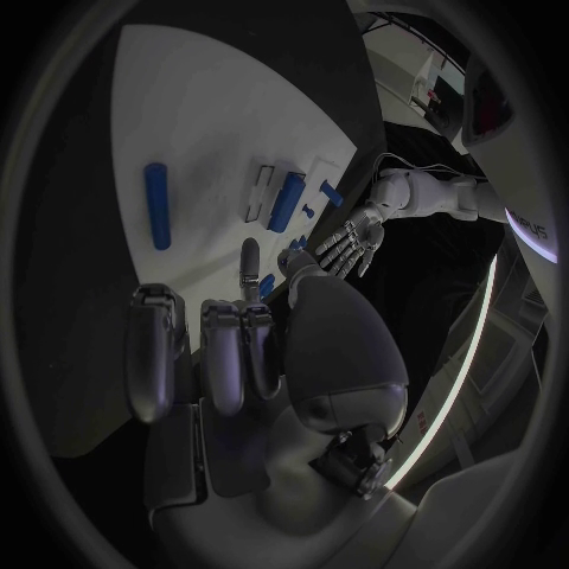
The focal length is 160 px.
Could you work out the distance between the block and the bar?
Answer: ~0.135 metres
The block: how wide?
Answer: ~0.025 metres
between the block and the bar which is further from camera
Answer: the block
